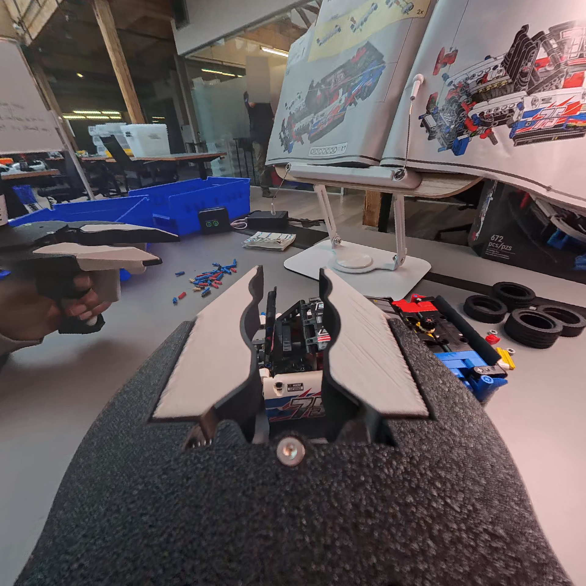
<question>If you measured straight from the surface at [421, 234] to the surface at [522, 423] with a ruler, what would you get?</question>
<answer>Approximately 2.55 m.</answer>
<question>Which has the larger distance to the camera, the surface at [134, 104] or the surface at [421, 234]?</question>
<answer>The surface at [134, 104].</answer>
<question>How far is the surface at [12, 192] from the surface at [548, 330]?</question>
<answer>Approximately 3.04 m.</answer>
